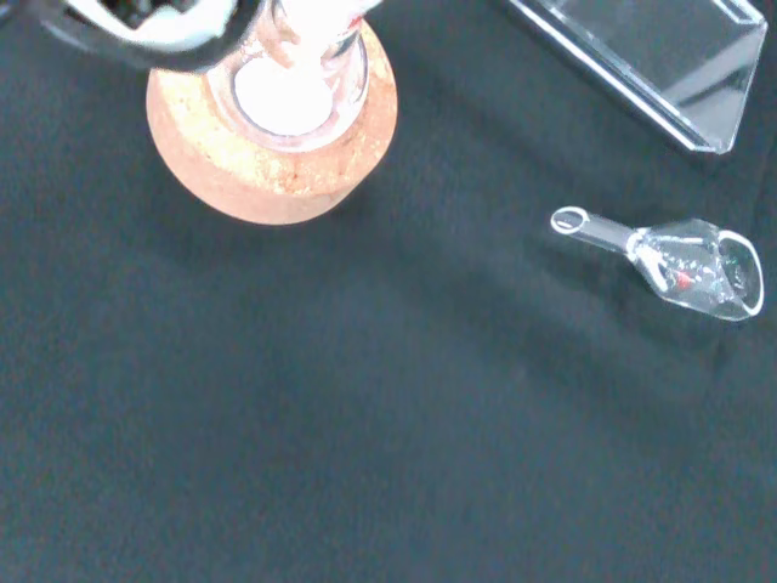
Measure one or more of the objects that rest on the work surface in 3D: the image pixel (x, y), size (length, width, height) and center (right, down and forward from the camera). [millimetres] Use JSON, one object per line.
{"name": "round cork stand", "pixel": [236, 176], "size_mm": [78, 52, 29], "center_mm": [-34, -50, 247]}

